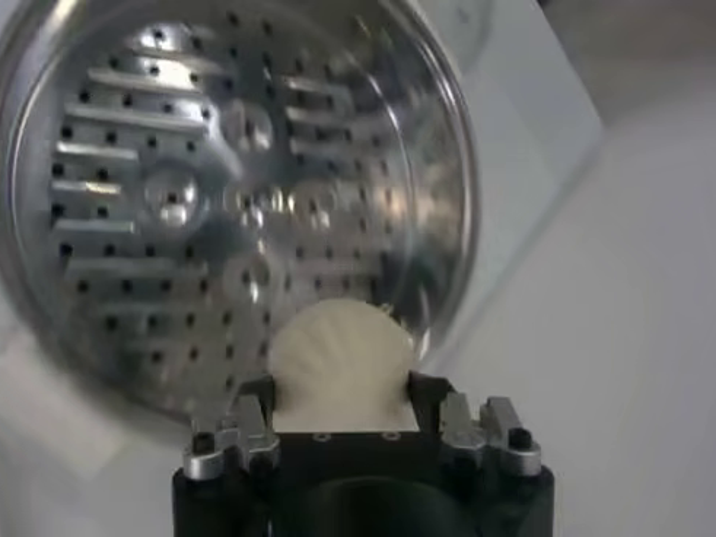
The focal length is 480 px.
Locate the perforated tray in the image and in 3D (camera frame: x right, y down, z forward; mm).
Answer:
(203,190), at (-105, -53, 319)

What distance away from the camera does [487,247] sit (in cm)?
64.9

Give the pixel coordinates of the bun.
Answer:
[339, 361]

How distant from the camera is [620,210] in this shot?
0.63 metres

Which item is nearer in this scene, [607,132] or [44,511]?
[44,511]

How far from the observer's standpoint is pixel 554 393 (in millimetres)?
574

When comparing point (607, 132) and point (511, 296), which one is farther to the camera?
point (607, 132)

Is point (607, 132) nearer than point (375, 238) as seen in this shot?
No

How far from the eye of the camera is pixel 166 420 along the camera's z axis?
0.25m

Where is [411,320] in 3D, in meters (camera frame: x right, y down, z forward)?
(0.037, 0.037, 0.343)

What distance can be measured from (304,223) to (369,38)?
0.462 feet

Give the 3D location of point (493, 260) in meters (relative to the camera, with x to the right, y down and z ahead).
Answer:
(0.179, -0.010, 0.654)

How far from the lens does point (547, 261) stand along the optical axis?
25.67 inches

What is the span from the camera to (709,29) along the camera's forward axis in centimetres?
78.5

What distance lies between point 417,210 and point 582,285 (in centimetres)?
31.7

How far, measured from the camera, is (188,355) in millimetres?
318

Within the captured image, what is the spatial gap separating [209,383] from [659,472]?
508 mm

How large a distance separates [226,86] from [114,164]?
0.305ft

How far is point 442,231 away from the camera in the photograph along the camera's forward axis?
1.181ft
